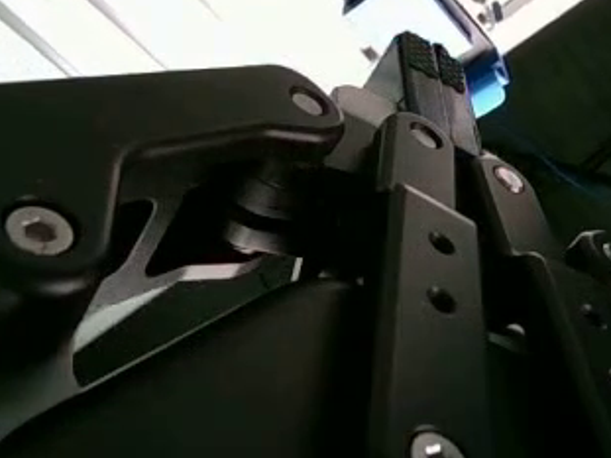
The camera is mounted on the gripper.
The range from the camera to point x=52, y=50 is 38 cm.
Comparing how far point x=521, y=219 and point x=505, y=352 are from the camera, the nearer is point x=505, y=352.
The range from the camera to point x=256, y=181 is 11 cm.
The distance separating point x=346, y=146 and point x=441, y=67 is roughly 4 cm.
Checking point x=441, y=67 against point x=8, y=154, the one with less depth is point x=8, y=154.
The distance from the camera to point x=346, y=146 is 12 cm.
